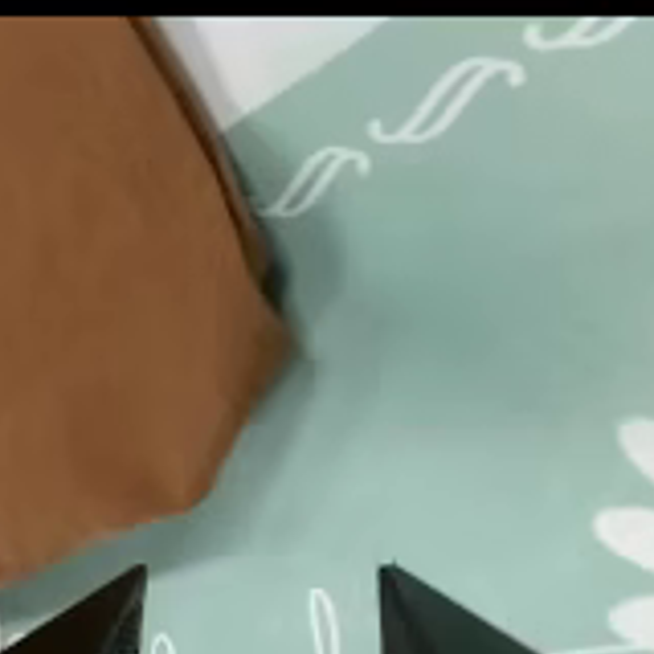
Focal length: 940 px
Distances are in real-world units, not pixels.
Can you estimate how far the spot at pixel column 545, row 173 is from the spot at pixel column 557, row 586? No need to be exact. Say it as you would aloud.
Nine centimetres

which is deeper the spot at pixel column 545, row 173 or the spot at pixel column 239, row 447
The spot at pixel column 239, row 447

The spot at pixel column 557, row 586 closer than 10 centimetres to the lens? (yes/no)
No

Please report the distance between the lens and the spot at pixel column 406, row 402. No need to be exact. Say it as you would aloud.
Twenty-one centimetres

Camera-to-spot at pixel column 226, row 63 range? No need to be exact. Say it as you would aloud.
Twenty-one centimetres

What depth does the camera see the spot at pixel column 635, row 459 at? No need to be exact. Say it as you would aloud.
Eighteen centimetres

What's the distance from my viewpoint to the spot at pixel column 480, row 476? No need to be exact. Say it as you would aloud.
Twenty centimetres

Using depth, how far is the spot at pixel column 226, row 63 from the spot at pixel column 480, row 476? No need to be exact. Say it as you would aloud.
Eleven centimetres

